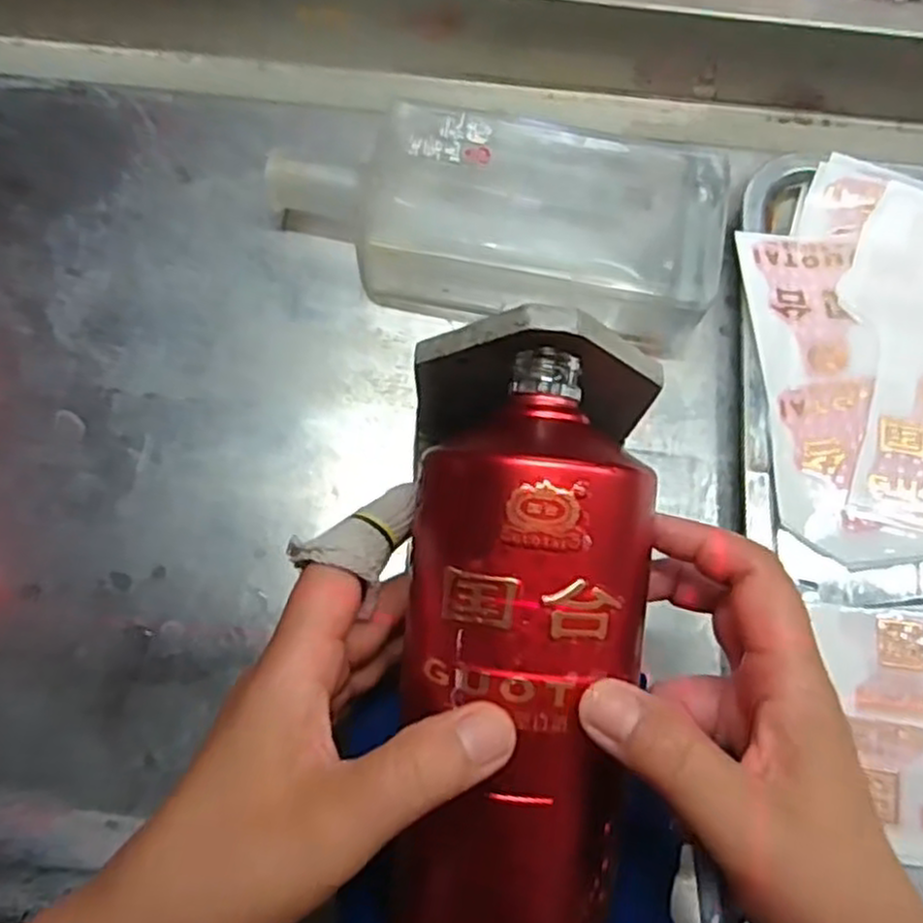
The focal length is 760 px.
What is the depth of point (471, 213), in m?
0.36
